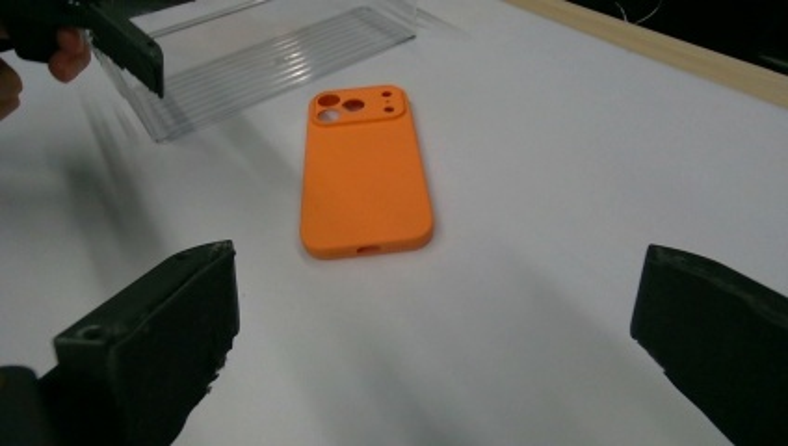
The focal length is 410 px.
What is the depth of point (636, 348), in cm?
18.2
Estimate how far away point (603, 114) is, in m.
0.295
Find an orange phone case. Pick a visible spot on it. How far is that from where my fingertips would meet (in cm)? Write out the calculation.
Where the fingertips would meet: at (426, 246), depth: about 11.2 cm
Orange phone case: at (365, 196), depth: about 24.1 cm
Forward = object depth - fingertip depth = 24.1 - 11.2 = 12.9 cm
Right of the fingertips: about -2.6 cm
Down from the fingertips: about -2.2 cm
Total distance = sqrt(forward^2 + right^2 + down^2) = sqrt(12.9^2 + (-2.6)^2 + (-2.2)^2) = 13.3 cm
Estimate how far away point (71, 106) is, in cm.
35.1
